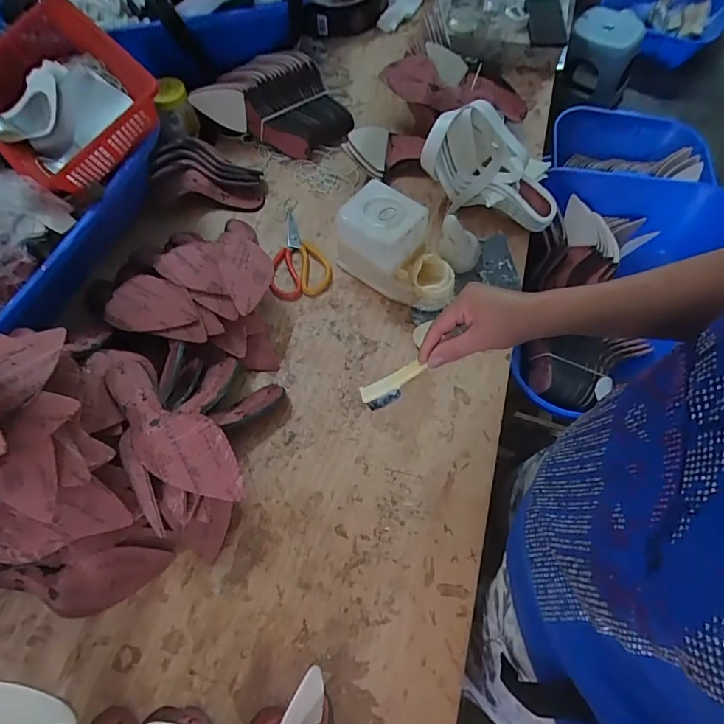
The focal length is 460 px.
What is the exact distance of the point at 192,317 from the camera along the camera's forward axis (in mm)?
668

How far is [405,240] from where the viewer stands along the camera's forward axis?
70.0 centimetres

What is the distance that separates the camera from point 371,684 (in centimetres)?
54.0

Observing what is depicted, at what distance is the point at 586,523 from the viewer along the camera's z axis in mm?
283

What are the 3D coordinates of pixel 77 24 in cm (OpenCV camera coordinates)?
(-43.2, -51.1, 70.6)

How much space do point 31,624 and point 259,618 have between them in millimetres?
286

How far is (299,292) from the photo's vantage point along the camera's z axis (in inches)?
31.07

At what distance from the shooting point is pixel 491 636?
0.539m

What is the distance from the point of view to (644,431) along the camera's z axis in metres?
0.265

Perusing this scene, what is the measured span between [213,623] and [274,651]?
85 mm

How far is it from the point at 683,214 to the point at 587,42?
0.842 metres

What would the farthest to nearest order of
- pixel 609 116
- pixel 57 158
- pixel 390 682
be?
pixel 609 116, pixel 57 158, pixel 390 682

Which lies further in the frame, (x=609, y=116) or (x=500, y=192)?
(x=609, y=116)

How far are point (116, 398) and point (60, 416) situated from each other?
4.25 inches

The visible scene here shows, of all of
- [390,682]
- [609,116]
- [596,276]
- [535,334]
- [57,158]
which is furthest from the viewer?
[609,116]

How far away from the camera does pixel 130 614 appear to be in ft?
1.898

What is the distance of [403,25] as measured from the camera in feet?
3.370

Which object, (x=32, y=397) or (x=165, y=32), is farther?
(x=165, y=32)

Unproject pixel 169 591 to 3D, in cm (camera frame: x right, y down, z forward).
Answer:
(-24.8, 29.5, 58.8)

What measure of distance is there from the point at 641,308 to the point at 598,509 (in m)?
0.226

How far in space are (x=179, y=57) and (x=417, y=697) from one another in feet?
3.477

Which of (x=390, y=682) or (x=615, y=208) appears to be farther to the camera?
(x=615, y=208)

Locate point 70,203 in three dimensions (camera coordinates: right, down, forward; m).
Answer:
(-0.423, -0.229, 0.672)
